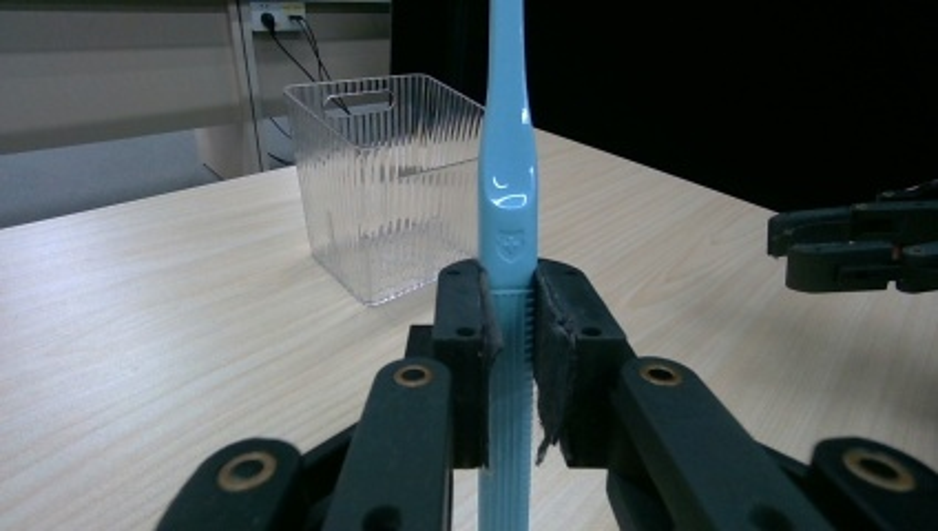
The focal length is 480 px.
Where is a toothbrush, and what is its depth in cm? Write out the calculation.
Location: (509, 151)
Edge pixels: (483, 265), (536, 265)
Apparent span = 536 - 483 = 53 px
Actual span ≈ 1.0 cm
Distance from the camera = focal length · actual span / apparent span = 480 · 1.0 / 53 = 9.1 cm
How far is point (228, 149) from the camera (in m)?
1.669
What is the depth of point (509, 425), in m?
0.098
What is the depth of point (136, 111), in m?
1.292
